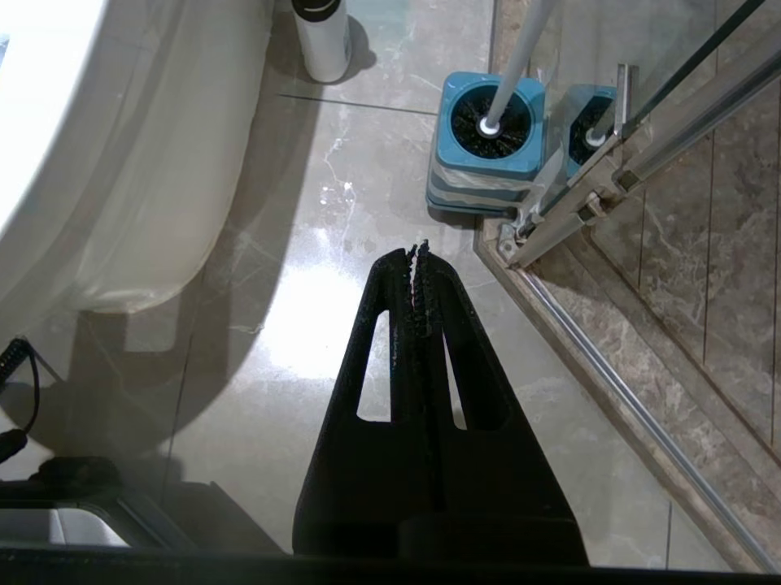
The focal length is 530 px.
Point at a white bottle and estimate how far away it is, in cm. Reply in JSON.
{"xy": [323, 41], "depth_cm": 61.1}
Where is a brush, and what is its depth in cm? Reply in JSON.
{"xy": [509, 80], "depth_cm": 43.4}
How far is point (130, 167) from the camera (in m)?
0.39
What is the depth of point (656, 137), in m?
0.30
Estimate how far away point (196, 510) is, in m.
0.62
